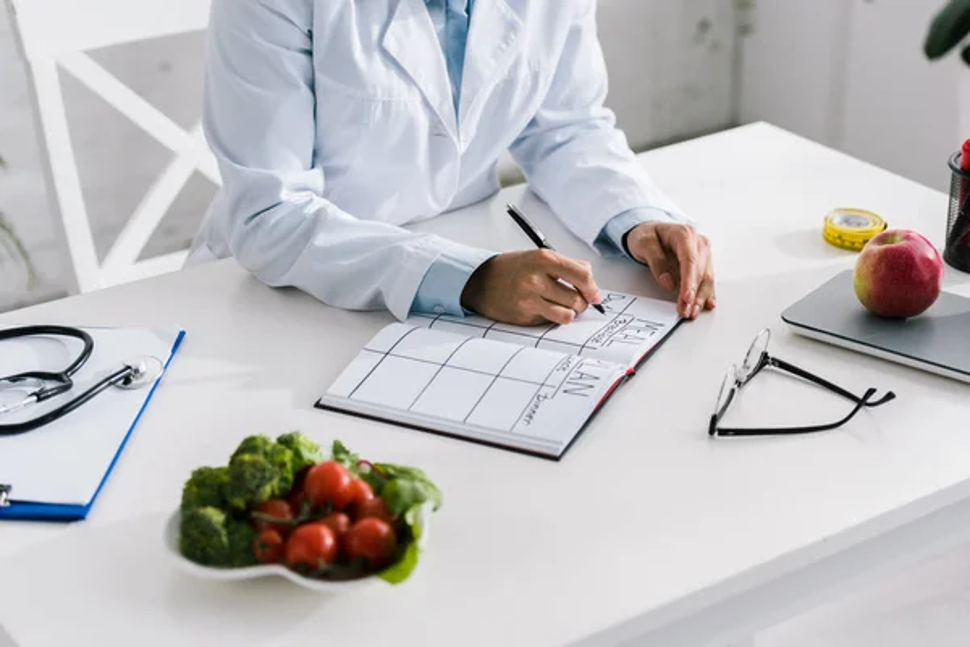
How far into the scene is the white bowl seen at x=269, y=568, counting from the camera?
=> 120.6 cm
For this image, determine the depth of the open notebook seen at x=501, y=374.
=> 143.8 cm
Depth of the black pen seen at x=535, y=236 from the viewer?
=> 163.6 cm
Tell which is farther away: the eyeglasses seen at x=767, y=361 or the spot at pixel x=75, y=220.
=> The spot at pixel x=75, y=220
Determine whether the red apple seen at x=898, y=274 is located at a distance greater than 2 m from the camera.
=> No
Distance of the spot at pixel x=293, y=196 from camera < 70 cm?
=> No
